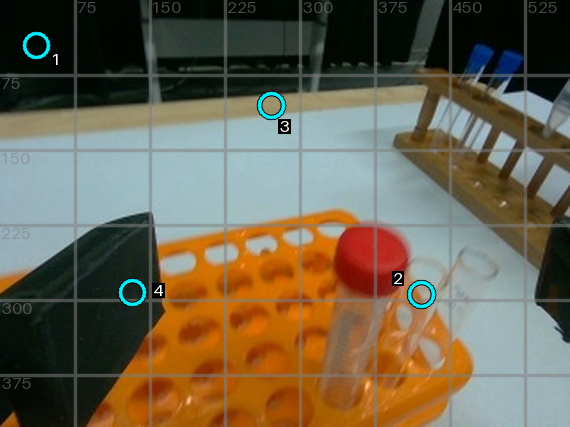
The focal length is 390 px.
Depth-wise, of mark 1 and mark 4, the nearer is mark 4.
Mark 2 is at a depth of 5.0 in.
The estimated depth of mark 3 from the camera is 20.5 in.
